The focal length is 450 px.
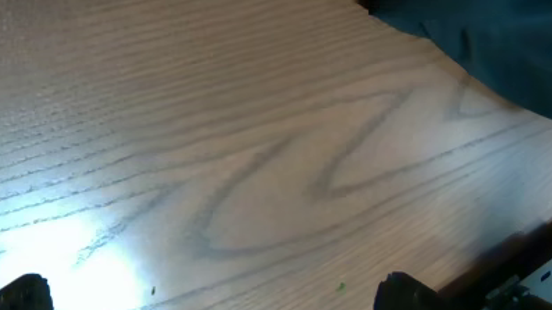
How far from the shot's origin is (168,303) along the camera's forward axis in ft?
0.90

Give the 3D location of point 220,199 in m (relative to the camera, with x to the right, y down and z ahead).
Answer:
(-0.035, 0.027, 0.279)

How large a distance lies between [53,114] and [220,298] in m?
0.16

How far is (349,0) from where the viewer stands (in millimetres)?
300

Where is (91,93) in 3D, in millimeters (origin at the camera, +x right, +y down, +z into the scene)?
(-95, -31, 221)

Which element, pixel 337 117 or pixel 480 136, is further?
pixel 480 136

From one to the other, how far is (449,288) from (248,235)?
9.10 inches

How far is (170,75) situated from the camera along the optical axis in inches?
9.56

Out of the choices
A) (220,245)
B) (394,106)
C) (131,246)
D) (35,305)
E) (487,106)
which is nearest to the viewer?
(35,305)

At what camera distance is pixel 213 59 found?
0.26 metres

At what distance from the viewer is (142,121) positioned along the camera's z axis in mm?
240

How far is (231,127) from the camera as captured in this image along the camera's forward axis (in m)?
0.27

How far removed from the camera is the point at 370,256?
0.37 metres

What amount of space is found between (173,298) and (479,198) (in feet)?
0.95

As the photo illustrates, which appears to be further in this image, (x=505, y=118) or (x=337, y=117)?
(x=505, y=118)

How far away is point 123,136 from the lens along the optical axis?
9.27 inches

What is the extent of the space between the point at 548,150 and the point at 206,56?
0.38 m

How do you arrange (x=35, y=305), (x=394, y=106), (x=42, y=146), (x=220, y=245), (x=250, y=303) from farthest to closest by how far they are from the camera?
(x=394, y=106) > (x=250, y=303) > (x=220, y=245) > (x=42, y=146) > (x=35, y=305)

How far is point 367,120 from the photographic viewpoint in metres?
0.33

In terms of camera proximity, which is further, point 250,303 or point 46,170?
point 250,303

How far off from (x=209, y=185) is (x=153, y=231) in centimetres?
4.3

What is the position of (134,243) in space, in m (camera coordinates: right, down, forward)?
(-0.082, 0.051, 0.253)

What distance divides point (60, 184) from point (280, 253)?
6.11 inches
